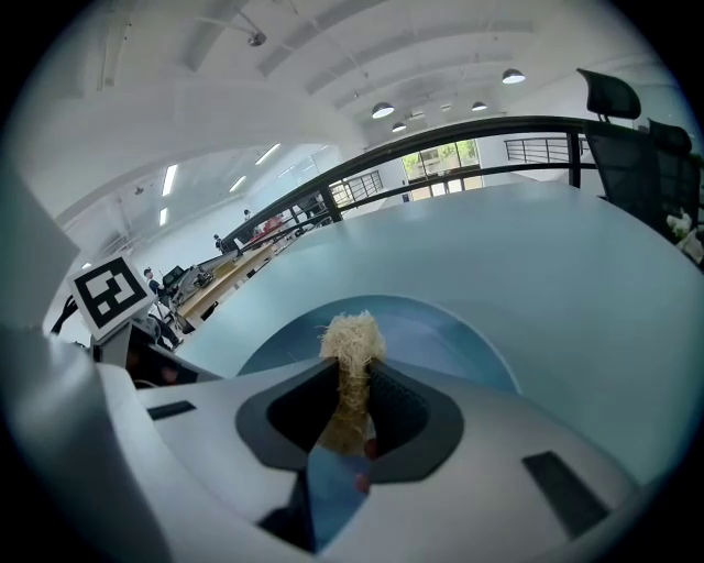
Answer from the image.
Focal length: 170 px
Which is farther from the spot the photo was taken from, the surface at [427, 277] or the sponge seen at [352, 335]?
surface at [427, 277]
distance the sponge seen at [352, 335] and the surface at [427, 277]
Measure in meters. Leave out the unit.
0.18
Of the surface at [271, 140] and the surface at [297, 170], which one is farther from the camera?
surface at [297, 170]
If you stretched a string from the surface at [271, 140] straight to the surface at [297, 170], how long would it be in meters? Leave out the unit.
2.71
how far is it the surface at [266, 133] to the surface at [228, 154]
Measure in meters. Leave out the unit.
2.76
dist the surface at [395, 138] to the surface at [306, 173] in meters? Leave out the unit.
3.74
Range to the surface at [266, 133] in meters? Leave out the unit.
2.15
